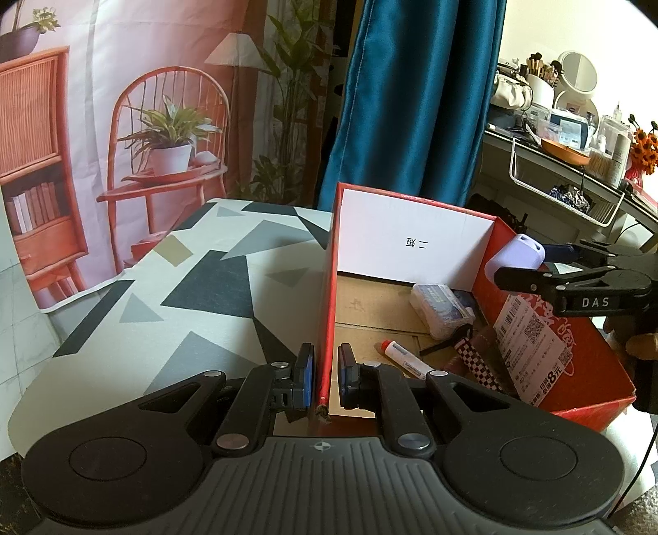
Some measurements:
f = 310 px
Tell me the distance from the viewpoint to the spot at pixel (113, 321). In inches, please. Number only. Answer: 11.1
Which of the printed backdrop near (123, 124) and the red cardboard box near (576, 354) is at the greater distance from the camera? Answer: printed backdrop
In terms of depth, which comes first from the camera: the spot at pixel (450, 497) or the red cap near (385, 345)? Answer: spot at pixel (450, 497)
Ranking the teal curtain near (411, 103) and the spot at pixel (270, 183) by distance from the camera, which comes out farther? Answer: spot at pixel (270, 183)
